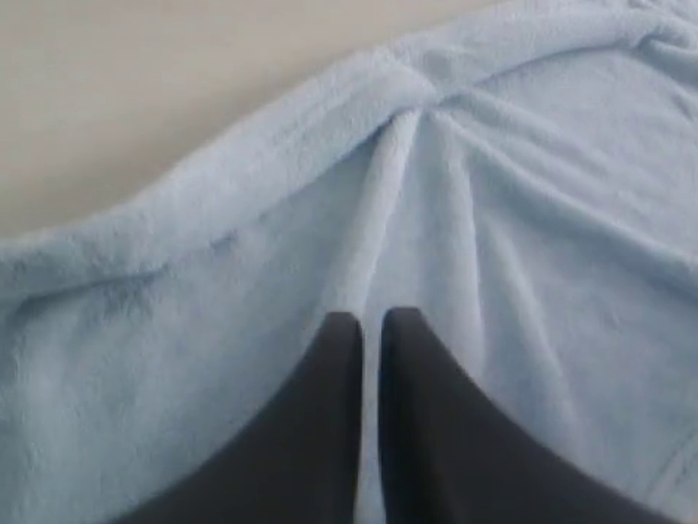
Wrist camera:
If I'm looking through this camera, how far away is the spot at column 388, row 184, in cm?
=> Its depth is about 35.4 cm.
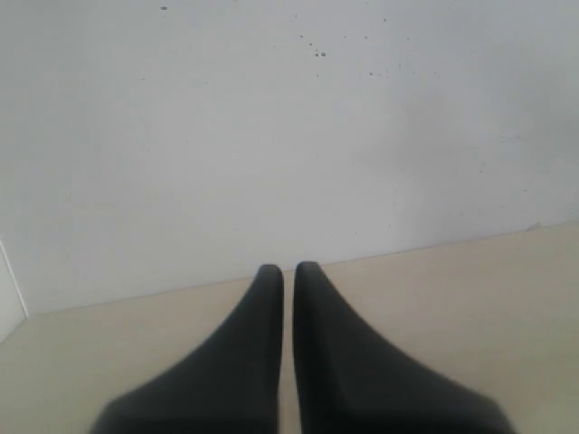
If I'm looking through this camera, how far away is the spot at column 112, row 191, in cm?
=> Its depth is about 66.2 cm.
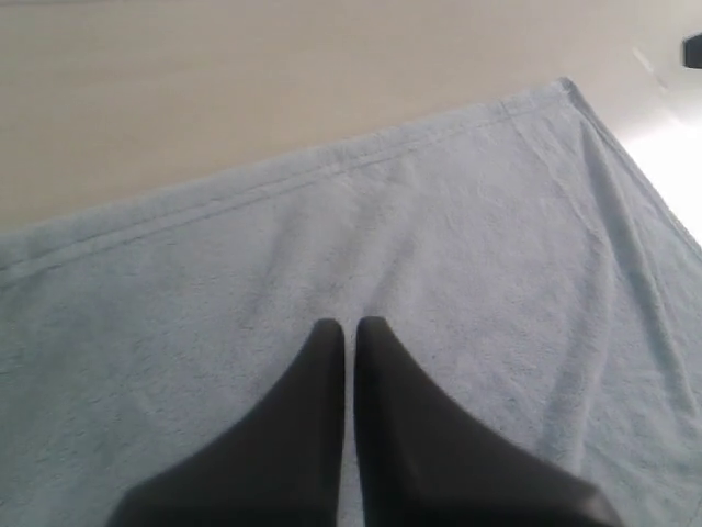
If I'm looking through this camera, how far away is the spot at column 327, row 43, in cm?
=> Its depth is about 42.1 cm.
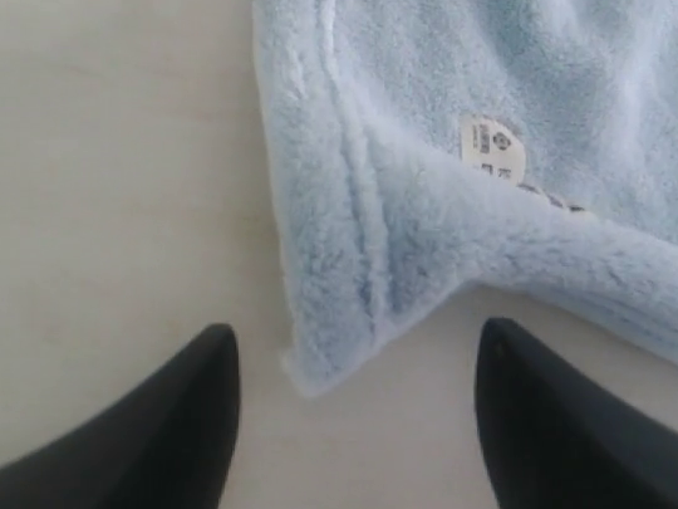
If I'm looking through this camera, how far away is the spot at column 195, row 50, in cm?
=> Its depth is about 16.2 cm.
